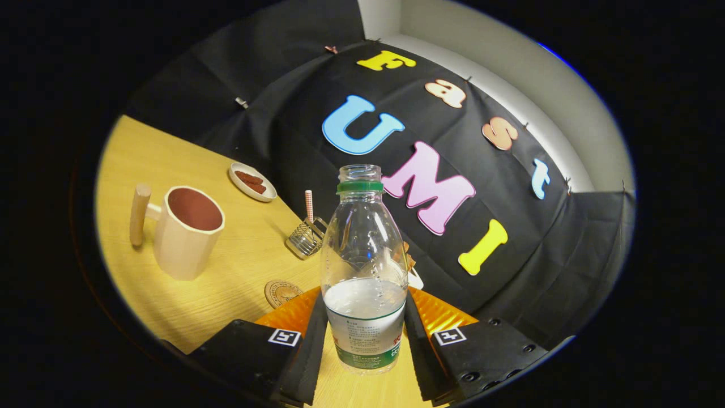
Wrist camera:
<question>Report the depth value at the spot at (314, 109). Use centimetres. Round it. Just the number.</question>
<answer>75</answer>
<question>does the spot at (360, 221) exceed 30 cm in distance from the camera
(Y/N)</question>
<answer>N.</answer>
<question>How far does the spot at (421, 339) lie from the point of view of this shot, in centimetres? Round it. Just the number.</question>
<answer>7</answer>
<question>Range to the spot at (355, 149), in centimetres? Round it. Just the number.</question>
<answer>72</answer>
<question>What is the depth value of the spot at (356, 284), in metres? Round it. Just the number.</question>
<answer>0.10</answer>
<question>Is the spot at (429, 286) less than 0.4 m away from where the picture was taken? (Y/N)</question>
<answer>N.</answer>
